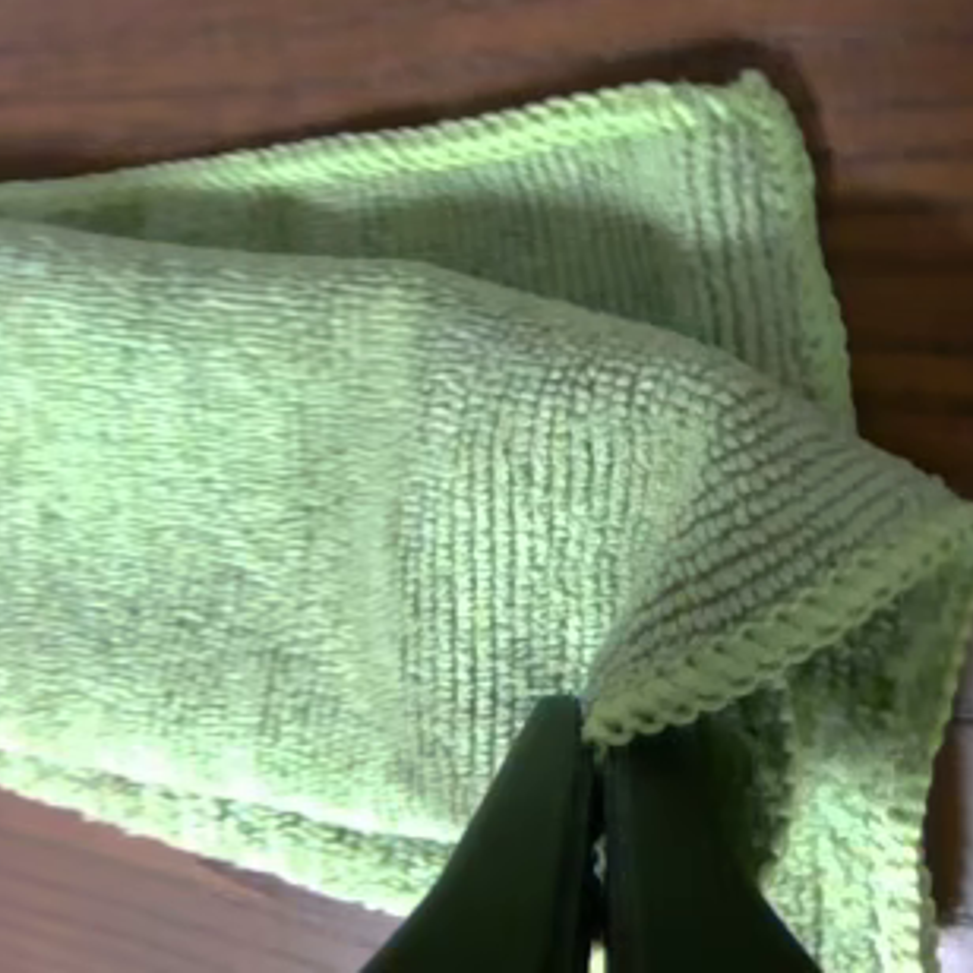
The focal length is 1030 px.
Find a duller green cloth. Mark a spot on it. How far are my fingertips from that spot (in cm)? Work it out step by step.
Where the fingertips would meet: pixel (589, 776), depth ≈ 9.5 cm
Duller green cloth: pixel (146, 481), depth ≈ 12.3 cm
Forward = object depth - fingertip depth = 12.3 - 9.5 = 2.8 cm
Right of the fingertips ≈ -5.3 cm
Down from the fingertips ≈ -2.5 cm
Straight-line distance = √(forward² + right² + down²) = √(2.8² + (-5.3)² + (-2.5)²) = 6.5 cm
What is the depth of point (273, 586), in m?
0.12
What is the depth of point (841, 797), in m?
0.10
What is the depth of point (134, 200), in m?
0.14
